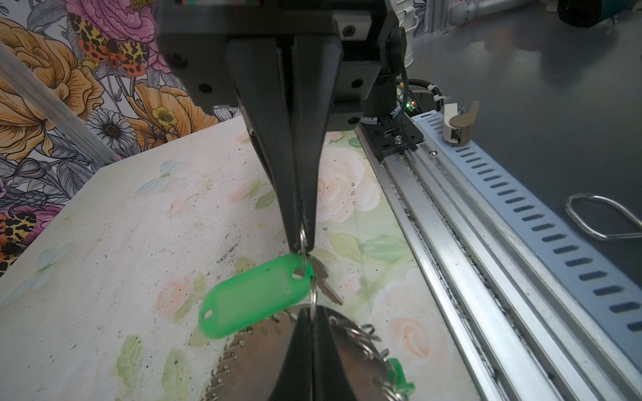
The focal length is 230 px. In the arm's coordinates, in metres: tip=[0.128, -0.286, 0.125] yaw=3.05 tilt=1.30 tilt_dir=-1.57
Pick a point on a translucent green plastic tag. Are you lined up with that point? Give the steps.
Translucent green plastic tag: at (254, 294)
Going straight down, the gripper lands at: (360, 379)
Error right in the image ≈ -0.018 m
Error up in the image ≈ 0.007 m
Image right, in the arm's axes = (cos(yaw), sin(yaw)) = (cos(3.05), sin(3.05)) = (-0.996, 0.091)
Image up, in the arm's axes = (-sin(yaw), cos(yaw)) = (-0.091, -0.996)
Move = error right * image right + error up * image up = -0.018 * (-0.996, 0.091) + 0.007 * (-0.091, -0.996) = (0.017, -0.009) m
Target = tip + move = (0.128, -0.286) + (0.017, -0.009) = (0.145, -0.295) m
Length of the move = sqrt(0.017^2 + (-0.009)^2) = 0.019 m
Lined up (within 0.02 m)? 0.019 < 0.02, so yes
